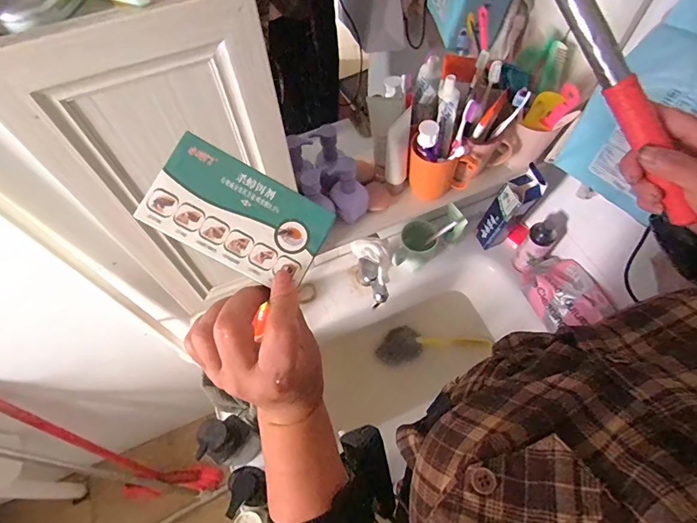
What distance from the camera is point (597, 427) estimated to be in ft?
0.695

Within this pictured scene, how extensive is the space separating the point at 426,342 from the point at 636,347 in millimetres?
733

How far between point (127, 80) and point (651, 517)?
0.435 meters

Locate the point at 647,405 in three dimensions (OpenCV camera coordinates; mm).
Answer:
(153, 74, 204)

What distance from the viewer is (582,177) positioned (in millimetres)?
612

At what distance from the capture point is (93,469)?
1127 mm

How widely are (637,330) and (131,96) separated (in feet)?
1.411

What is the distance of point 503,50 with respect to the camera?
2.481 feet

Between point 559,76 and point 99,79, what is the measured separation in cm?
65.8

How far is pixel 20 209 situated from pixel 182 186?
1.381 feet

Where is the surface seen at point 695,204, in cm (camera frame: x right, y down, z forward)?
(27.6, -4.6, 31.7)

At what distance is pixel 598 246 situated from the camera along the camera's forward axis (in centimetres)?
78.6

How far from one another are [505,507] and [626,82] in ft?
1.054

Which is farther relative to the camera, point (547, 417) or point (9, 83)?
point (9, 83)

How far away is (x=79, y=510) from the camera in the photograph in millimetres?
1457

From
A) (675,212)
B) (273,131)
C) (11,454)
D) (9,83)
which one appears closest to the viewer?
(9,83)

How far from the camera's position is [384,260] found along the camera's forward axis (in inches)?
29.84

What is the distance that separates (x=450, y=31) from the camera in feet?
2.470

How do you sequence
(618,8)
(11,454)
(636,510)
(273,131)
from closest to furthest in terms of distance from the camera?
(636,510) < (273,131) < (618,8) < (11,454)

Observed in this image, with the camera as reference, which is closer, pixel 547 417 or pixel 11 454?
pixel 547 417

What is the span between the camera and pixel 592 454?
0.201m

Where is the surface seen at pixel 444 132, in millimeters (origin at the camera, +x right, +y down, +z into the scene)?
(155, -207, 640)

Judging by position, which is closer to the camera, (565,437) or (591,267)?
(565,437)
